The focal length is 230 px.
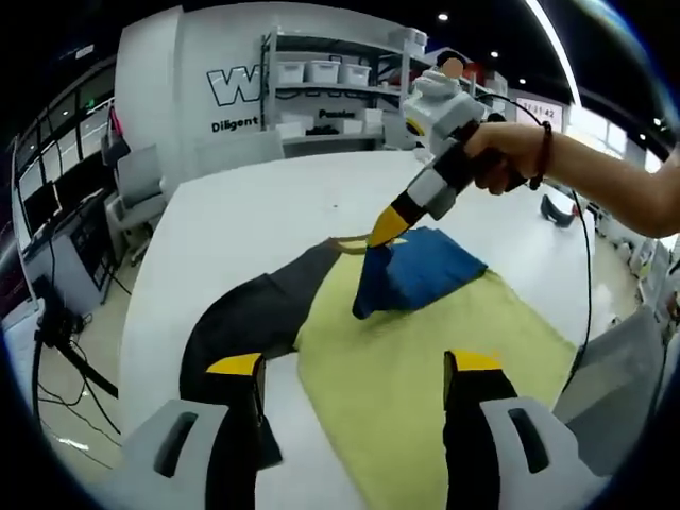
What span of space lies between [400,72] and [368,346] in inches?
133.58

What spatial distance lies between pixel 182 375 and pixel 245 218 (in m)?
0.391

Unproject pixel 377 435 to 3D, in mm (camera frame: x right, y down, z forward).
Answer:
(31, 171, 162)

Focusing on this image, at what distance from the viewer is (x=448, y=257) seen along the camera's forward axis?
381mm

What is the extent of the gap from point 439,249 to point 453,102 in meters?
0.287

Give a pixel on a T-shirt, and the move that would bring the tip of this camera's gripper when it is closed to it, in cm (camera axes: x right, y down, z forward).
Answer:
(425, 350), offset (9.8, 6.3, 11.6)

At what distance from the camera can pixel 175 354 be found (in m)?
0.208

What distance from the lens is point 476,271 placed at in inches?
13.85

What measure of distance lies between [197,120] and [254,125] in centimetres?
69.4

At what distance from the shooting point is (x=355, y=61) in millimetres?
2198

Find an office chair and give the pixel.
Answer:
(133, 181)

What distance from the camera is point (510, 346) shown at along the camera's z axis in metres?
0.230

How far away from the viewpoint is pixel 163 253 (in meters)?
0.372

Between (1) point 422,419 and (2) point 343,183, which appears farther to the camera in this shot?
(2) point 343,183

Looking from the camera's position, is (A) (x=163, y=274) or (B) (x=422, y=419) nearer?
(B) (x=422, y=419)

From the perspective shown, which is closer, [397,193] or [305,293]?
[305,293]

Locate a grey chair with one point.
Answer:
[627,361]

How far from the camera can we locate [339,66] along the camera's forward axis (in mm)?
1751

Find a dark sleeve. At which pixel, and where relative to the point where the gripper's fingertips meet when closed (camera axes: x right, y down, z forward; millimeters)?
(250,313), offset (-121, 27, 144)

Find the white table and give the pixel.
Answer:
(244, 211)

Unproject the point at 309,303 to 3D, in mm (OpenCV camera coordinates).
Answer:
(-48, 65, 295)

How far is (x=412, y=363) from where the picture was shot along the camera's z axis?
0.743 feet
